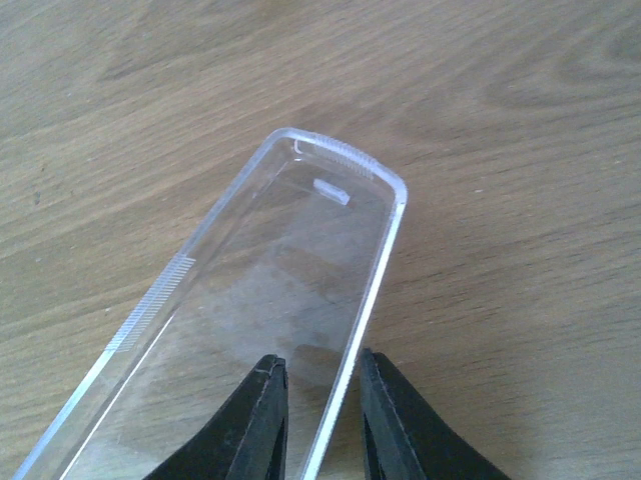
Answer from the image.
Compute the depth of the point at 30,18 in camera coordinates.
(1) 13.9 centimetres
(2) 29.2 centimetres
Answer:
1
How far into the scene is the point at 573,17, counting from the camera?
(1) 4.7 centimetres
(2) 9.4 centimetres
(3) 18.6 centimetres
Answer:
2
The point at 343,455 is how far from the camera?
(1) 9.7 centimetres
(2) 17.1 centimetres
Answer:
1
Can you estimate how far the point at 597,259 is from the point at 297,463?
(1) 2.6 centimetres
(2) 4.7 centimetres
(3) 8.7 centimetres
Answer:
3
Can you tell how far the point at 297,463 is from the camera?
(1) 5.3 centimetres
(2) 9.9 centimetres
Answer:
2
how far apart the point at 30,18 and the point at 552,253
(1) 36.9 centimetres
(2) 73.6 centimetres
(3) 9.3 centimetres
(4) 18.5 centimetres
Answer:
4
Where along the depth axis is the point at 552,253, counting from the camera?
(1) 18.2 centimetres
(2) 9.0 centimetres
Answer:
2
